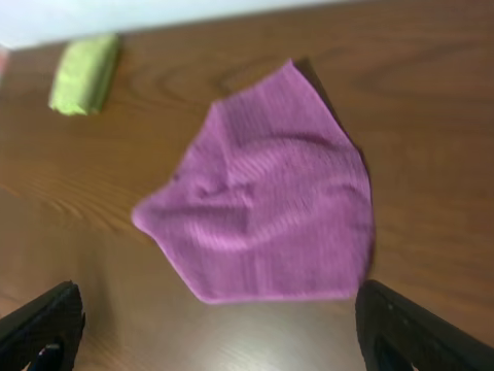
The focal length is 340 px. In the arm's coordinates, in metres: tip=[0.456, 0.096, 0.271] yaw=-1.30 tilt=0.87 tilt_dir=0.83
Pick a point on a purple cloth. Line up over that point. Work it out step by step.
Purple cloth: pixel (256, 221)
Going straight down, the gripper lands at: (367, 287)
Gap right in the image: about -0.114 m
Gap up in the image: about 0.074 m
Image right, in the arm's axes = (cos(yaw), sin(yaw)) = (cos(-1.30), sin(-1.30)) = (0.267, -0.964)
Image up, in the arm's axes = (-sin(yaw), cos(yaw)) = (0.964, 0.267)
Move = gap right * image right + gap up * image up = -0.114 * (0.267, -0.964) + 0.074 * (0.964, 0.267) = (0.041, 0.130) m
New position = tip + move = (0.456, 0.096) + (0.041, 0.130) = (0.497, 0.226) m
Distance to move = sqrt(0.041^2 + 0.130^2) = 0.136 m
Lined up before moving (within 0.02 m)? 0.136 >= 0.02, so no
